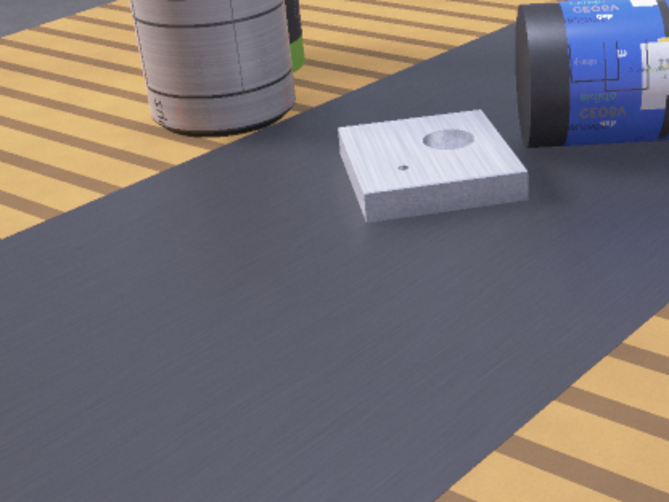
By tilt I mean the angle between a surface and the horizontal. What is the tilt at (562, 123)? About 69 degrees.
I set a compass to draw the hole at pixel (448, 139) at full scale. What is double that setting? About 2.1 centimetres.
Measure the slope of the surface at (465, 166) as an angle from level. About 0 degrees.
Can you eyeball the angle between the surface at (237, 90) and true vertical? About 0 degrees.
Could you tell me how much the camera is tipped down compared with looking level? About 28 degrees.
